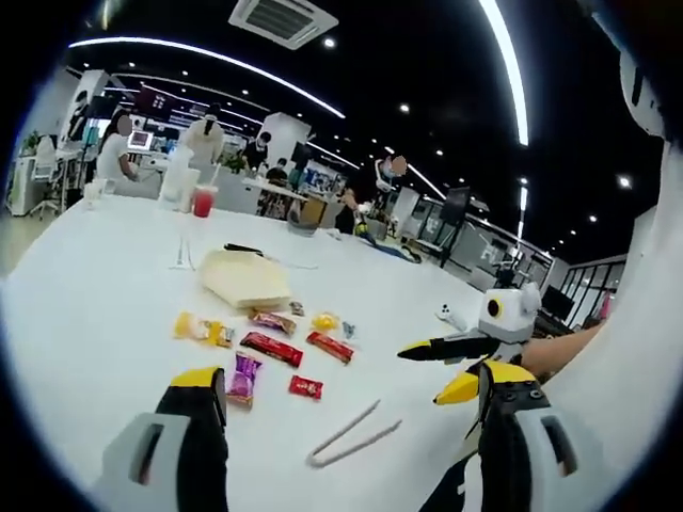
**How far back from the lens is pixel (445, 203)? I need it in m. Answer in JSON.**
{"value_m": 2.25}

**Now determine: pixel (233, 130) or pixel (464, 101), which is farther from the camera? Answer in JSON.**
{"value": "pixel (233, 130)"}

**For the log: distance between pixel (328, 440) and pixel (192, 225)? I need it in m. Answer in JSON.**
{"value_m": 0.74}

**Determine the additional camera distance of pixel (273, 182) over pixel (328, 440). I need it in m. Answer in JSON.**
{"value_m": 3.65}

**Compute the depth of pixel (286, 182) in camera coordinates. I need it in m. Answer in JSON.**
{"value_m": 3.89}

**Estimate how far from the lens pixel (192, 225) is. I need it in m. Answer in JSON.**
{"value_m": 0.62}

**Length of the straight line joining pixel (464, 101) and pixel (286, 182)? I need it in m. Answer in JSON.**
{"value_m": 3.33}

**Pixel (273, 182) to pixel (445, 203), how far? I need it in m. Answer in JSON.**
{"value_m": 3.06}

